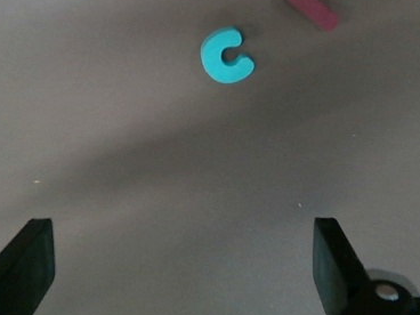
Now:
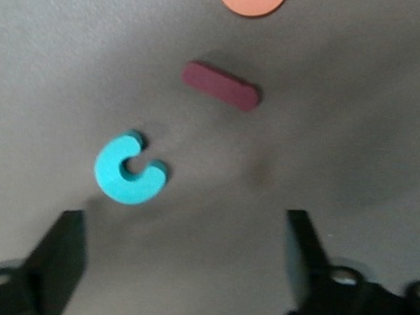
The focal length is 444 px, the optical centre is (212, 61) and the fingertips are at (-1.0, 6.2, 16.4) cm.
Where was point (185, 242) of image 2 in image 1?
[255, 119]
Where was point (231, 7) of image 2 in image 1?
out of view
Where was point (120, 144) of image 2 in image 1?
[227, 35]
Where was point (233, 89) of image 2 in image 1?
[319, 12]
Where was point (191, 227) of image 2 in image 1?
[262, 109]
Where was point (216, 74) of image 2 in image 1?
out of view
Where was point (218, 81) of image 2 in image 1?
[309, 3]
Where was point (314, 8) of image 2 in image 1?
out of view
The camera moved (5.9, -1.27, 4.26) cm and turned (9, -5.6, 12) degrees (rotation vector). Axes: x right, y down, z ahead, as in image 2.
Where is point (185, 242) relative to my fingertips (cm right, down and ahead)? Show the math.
Match in image 1: (255, 119)
Lens distortion: small
Corrected for the turn = (255, 119) rotated by (-9, 5.6, -12) degrees = (321, 178)
Disparity in x = 321 - 185 = 136 px
Pixels from centre = 321 - 212 = 109 px
Depth = (focal length × move right - pixels from centre × move ahead) / disparity = (444 × 5.9 - 109 × 4.26) / 136 = (2619.6 - 464.34) / 136 = 2155.26 / 136 = 15.8 cm
Right of the camera = (x - centre x) × depth / focal length = (185 - 212) × 15.8 / 444 = -1.0 cm
Down from the camera = (y - centre y) × depth / focal length = (242 - 61) × 15.8 / 444 = 6.4 cm
From the fingertips = (right, down, depth) - fingertips = (-1.0, 6.4, 15.8) - (-1.0, 6.2, 16.4) = (0.0, 0.2, -0.6) cm
Is that point where the fingertips would close? yes
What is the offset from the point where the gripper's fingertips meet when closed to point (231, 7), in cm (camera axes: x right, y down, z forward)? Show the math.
Match in image 1: out of view, so can't triangulate
Depth by eye ≈ 15.0 cm
Right of the camera = (x - centre x) × depth / focal length = (231 - 212) × 15.0 / 444 = 0.6 cm
Down from the camera = (y - centre y) × depth / focal length = (7 - 61) × 15.0 / 444 = -1.8 cm
From the fingertips = (right, down, depth) - fingertips = (0.6, -1.8, 15.0) - (-1.0, 6.2, 16.4) = (1.6, -8.0, -1.4) cm
Is that point where the fingertips would close? no
